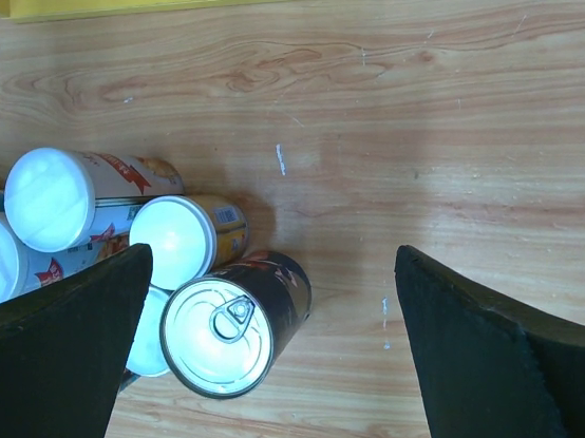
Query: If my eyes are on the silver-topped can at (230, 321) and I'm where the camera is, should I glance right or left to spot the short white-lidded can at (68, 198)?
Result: left
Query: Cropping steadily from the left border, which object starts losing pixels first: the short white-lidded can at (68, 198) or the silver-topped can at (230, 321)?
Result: the short white-lidded can
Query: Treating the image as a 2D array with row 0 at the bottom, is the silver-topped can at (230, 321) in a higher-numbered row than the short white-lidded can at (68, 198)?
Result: no
